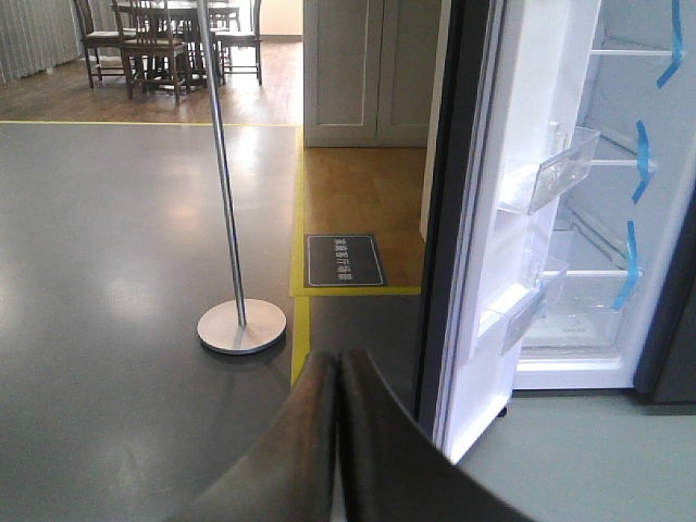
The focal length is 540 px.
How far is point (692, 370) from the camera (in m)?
1.33
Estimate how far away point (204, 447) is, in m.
1.28
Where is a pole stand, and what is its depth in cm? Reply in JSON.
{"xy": [221, 332], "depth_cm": 164.1}
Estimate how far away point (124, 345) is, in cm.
163.5
